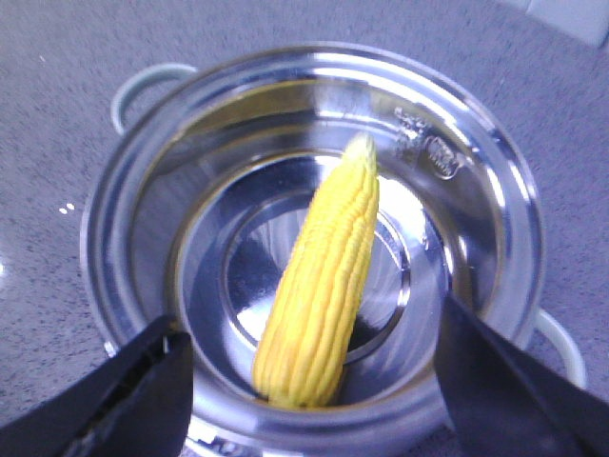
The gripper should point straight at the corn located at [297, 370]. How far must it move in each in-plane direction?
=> Slide 6 millimeters left and 88 millimeters down.
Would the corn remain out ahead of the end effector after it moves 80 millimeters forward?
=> Yes.
